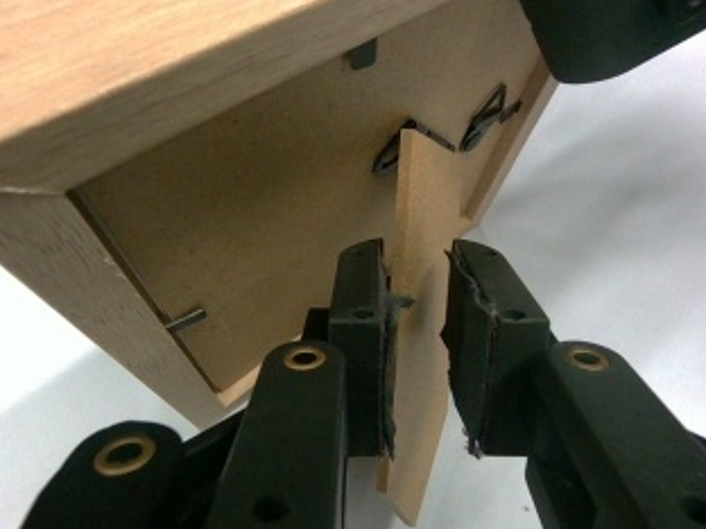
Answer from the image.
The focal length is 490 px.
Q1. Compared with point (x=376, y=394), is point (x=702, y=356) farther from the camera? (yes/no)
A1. yes

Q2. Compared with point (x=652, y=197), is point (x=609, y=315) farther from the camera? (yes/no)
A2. no

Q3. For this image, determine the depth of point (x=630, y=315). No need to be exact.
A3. The depth is 16 cm.

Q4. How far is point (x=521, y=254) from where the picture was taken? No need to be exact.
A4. Its depth is about 18 cm.

